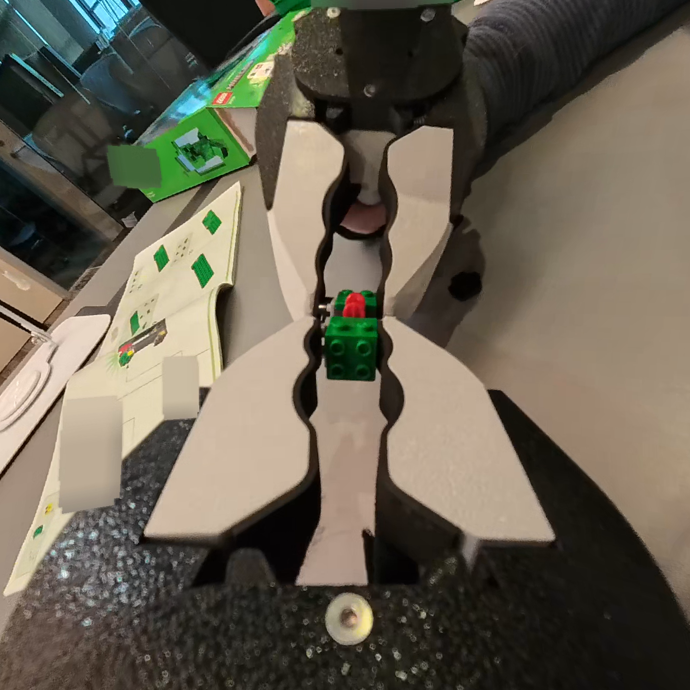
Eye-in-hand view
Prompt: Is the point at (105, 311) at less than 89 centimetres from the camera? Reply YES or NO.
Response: YES.

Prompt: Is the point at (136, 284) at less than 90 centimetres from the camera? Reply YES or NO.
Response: YES.

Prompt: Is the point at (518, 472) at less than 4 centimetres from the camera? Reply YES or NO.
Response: NO.

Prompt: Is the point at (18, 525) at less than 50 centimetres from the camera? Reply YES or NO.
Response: YES.

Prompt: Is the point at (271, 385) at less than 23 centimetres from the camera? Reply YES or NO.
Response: YES.

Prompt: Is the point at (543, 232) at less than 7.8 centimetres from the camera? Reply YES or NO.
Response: NO.

